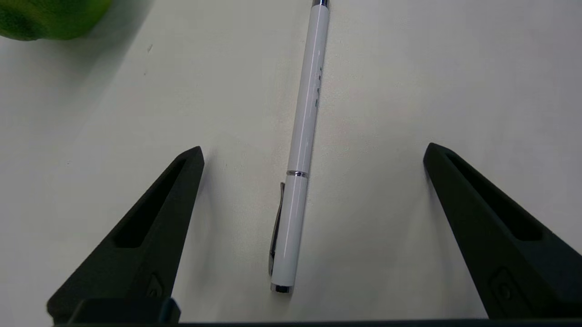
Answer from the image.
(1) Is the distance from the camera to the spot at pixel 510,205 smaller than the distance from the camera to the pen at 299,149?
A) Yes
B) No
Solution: A
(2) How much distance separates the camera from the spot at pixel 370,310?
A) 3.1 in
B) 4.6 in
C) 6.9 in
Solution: B
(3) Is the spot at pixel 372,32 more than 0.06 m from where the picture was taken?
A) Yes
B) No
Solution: A
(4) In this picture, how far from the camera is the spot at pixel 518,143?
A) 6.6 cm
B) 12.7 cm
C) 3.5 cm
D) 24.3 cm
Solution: B
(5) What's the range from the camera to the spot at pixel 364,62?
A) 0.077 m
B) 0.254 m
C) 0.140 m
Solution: C
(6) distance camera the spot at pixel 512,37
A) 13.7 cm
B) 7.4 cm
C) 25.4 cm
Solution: A
